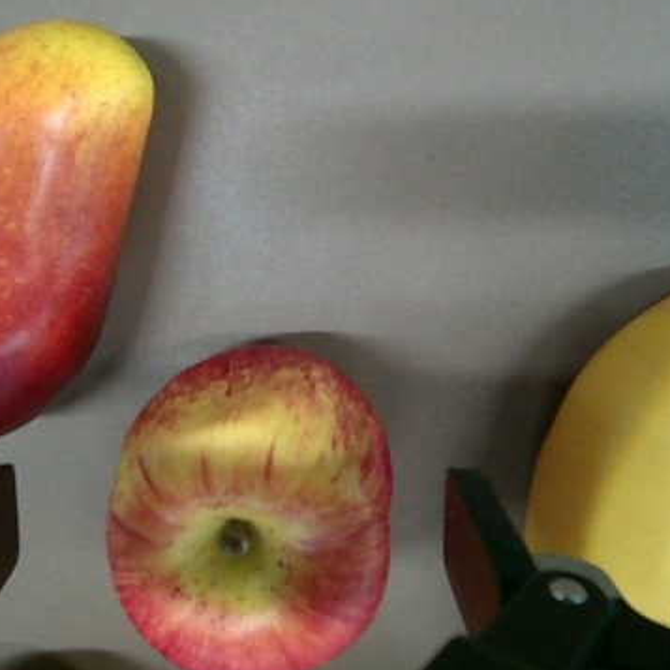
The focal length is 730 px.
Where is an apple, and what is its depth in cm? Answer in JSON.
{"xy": [250, 509], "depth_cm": 15.0}
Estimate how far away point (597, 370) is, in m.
0.183
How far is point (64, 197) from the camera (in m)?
0.174
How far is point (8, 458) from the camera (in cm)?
23.1
